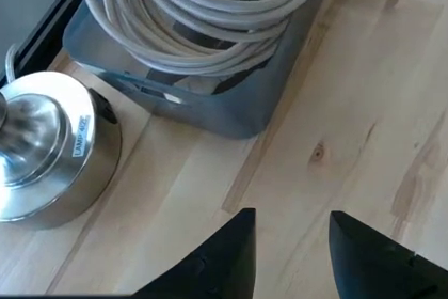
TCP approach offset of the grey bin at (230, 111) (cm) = 13.0
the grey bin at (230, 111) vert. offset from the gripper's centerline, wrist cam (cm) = 1.0 up
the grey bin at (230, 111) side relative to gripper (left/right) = left
